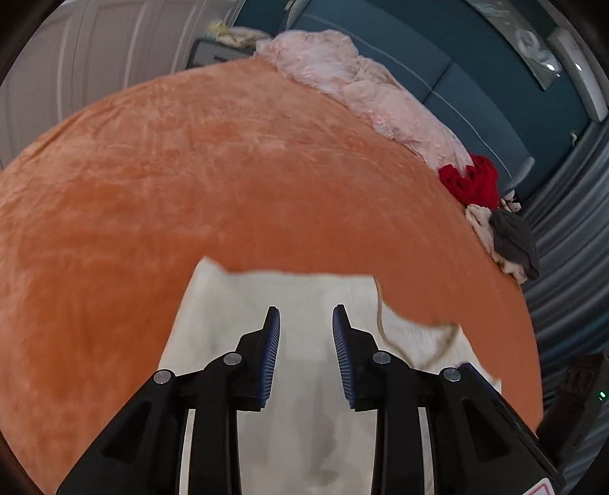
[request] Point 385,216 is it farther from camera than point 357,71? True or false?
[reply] false
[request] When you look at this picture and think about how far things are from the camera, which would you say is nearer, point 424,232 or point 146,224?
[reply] point 146,224
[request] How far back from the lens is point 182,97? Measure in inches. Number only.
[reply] 13.7
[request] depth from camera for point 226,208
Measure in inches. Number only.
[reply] 10.3
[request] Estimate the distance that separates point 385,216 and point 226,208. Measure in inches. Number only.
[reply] 11.5
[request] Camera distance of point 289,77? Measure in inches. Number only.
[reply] 28.9
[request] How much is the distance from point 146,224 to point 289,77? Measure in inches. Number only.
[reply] 34.1
